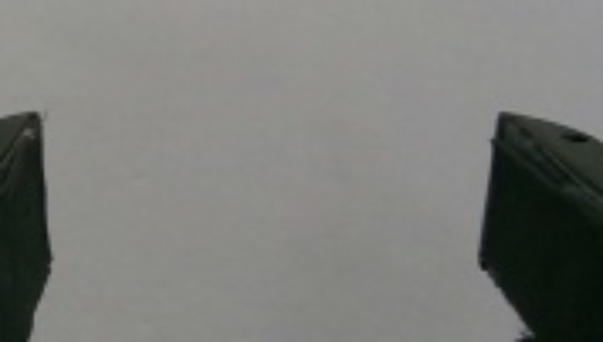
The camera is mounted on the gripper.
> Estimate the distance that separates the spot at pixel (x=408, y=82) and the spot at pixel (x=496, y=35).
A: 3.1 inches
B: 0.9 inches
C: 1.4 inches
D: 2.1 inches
C
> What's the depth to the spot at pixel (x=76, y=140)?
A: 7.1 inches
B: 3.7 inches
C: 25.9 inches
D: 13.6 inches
A
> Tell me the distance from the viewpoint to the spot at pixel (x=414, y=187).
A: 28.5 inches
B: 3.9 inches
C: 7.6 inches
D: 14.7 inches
C
